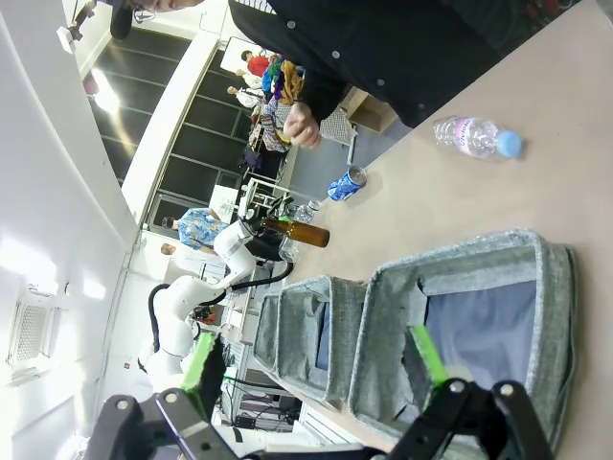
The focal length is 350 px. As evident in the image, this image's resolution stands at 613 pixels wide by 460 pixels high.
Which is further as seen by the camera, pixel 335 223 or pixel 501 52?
pixel 335 223

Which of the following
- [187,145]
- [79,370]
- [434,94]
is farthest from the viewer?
[187,145]

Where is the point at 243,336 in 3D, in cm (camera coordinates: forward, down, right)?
(243.0, 73.0, -46.5)

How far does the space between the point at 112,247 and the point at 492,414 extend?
5485 millimetres

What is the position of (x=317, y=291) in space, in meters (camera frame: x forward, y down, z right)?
(0.705, 0.113, 0.021)

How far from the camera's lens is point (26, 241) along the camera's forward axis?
7.025 ft

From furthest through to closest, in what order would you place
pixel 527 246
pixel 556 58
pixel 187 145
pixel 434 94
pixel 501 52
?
pixel 187 145 → pixel 434 94 → pixel 501 52 → pixel 556 58 → pixel 527 246

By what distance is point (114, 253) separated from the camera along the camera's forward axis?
15.888 feet

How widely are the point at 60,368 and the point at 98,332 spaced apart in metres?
1.46

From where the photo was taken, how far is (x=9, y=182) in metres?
1.74

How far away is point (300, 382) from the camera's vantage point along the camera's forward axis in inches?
28.00

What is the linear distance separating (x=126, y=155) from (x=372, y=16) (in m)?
5.78

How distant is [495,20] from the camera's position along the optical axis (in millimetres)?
423

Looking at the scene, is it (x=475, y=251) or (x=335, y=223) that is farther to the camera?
(x=335, y=223)

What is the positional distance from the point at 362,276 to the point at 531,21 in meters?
0.60

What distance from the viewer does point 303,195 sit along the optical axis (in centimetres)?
492.3

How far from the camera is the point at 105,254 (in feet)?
14.52

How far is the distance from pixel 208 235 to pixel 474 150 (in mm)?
4516

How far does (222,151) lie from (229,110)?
0.92m

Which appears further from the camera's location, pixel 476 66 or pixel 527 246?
pixel 476 66

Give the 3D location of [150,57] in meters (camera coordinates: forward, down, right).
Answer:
(5.291, -3.282, -2.862)

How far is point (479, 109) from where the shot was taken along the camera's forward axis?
46.9 cm

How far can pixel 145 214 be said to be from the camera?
581.8 centimetres
